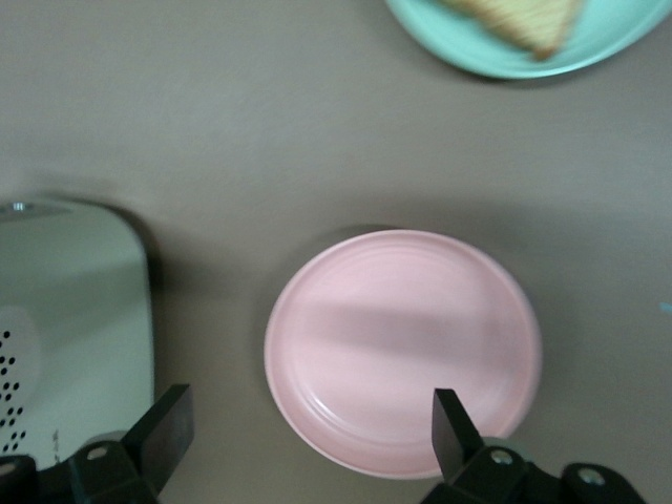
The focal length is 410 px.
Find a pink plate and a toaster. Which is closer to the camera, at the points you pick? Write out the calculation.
Pink plate: pixel (401, 352), depth ~ 32.1 cm
Toaster: pixel (63, 336), depth ~ 22.3 cm
Comparison: 22.3 < 32.1
Answer: toaster
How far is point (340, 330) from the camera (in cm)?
32.0
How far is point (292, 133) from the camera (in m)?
0.29
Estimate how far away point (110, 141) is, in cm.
30.5
